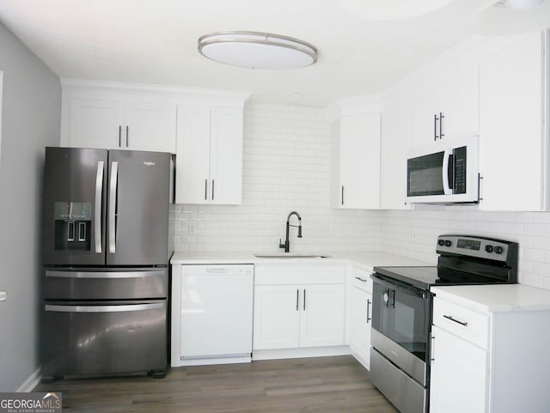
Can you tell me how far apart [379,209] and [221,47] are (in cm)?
251

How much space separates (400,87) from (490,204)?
148 cm

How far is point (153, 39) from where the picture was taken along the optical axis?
2656mm

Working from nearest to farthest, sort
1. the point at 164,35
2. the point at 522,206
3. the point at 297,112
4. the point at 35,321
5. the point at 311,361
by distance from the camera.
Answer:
1. the point at 522,206
2. the point at 164,35
3. the point at 35,321
4. the point at 311,361
5. the point at 297,112

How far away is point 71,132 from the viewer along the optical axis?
11.9ft

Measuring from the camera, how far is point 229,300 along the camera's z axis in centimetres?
354

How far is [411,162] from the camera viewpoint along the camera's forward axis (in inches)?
128

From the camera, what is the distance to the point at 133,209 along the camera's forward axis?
10.6 ft

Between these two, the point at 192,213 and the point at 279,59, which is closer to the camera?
the point at 279,59

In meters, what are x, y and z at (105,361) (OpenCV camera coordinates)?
(-1.34, 1.23, 3.17)

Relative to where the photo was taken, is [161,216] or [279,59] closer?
[279,59]

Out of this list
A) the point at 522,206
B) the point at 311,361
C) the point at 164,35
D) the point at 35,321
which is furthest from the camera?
the point at 311,361

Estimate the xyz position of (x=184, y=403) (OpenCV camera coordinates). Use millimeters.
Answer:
(-645, 1401, 2863)

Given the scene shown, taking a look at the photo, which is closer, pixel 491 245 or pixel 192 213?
pixel 491 245

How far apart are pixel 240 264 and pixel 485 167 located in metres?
2.10

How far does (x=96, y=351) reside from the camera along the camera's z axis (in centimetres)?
317

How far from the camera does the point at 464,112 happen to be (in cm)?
271

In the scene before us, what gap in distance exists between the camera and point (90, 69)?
3.32m

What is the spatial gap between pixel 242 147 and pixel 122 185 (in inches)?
55.3

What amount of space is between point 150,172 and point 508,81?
2583 millimetres

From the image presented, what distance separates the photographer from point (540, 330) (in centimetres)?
208

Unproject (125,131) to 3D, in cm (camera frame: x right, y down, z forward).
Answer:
(-139, -69, 372)

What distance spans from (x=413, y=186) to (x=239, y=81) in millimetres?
1735
